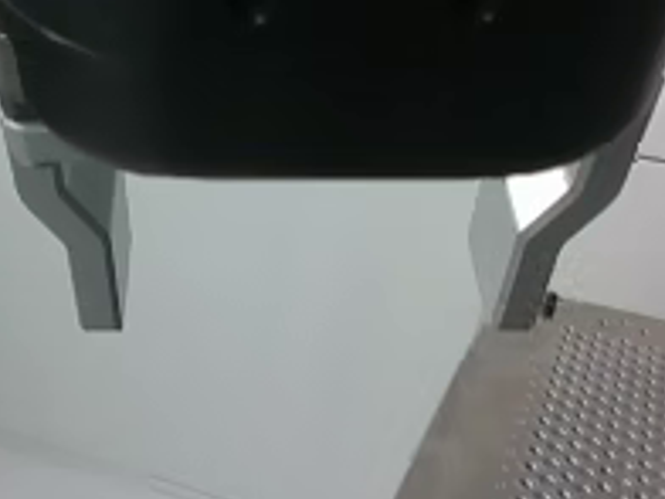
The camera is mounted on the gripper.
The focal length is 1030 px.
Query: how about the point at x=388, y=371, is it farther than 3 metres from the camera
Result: no
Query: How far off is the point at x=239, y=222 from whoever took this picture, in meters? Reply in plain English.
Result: Around 1.45 metres.
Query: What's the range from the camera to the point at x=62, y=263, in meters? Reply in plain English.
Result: The depth is 1.56 metres.
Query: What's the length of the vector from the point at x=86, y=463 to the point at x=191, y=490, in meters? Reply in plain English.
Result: The distance is about 0.19 metres.
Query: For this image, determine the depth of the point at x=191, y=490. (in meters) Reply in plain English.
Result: Roughly 1.63 metres.
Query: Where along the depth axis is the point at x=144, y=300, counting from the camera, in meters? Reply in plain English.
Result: I'd estimate 1.54 metres.
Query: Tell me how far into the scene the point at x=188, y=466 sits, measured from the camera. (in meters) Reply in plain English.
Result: I'd say 1.62 metres.
